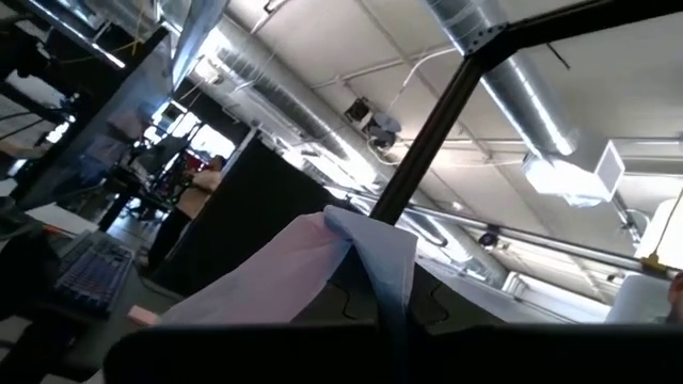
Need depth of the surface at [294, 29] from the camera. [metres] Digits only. 3.661
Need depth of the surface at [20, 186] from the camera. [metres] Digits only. 0.582
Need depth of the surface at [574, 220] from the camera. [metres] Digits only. 3.749
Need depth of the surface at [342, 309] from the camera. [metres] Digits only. 0.062
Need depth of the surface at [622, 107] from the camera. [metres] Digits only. 2.313
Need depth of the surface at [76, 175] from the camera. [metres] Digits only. 0.771
